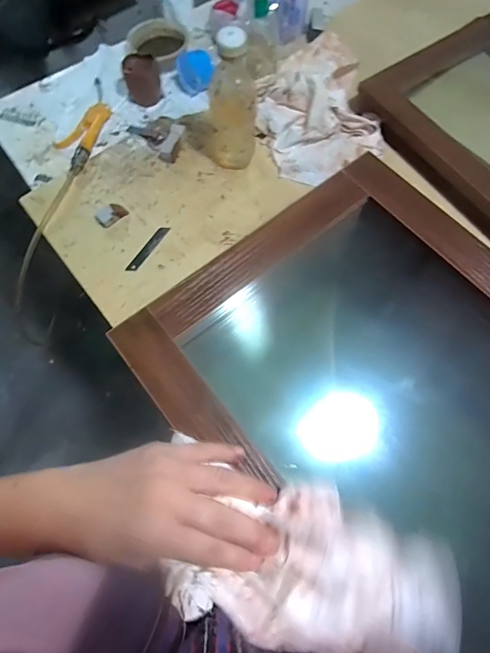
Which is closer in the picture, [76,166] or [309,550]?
[309,550]

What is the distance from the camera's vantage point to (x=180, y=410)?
30.7cm

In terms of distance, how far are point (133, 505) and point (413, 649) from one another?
0.205 meters

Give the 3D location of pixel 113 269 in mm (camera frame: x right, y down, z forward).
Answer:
(-213, -91, 578)

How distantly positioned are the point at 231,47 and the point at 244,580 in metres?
0.580

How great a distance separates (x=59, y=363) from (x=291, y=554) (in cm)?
145.8

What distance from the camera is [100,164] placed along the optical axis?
2.141 feet

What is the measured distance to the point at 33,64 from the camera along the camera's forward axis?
1304 mm

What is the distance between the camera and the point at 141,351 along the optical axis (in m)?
0.318

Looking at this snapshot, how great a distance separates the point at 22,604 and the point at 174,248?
1.608 feet

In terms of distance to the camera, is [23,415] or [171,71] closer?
[171,71]

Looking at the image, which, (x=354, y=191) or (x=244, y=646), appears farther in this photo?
(x=354, y=191)

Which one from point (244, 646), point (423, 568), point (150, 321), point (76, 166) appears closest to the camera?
point (244, 646)

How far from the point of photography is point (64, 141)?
0.683 m

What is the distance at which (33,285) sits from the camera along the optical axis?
1.450m

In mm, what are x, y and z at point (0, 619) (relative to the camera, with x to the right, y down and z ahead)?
(-123, 147, 180)

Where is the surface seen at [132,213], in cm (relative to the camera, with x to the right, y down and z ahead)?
(-19.5, -19.6, 62.0)

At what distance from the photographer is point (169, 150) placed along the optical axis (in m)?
0.644

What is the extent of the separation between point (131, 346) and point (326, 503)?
204 millimetres

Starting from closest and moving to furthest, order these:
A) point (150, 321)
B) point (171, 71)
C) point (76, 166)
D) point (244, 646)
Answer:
point (244, 646) < point (150, 321) < point (76, 166) < point (171, 71)

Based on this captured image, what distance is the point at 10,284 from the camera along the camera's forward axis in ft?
5.337

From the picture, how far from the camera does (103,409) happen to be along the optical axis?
55.89 inches

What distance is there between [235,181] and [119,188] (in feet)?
0.684
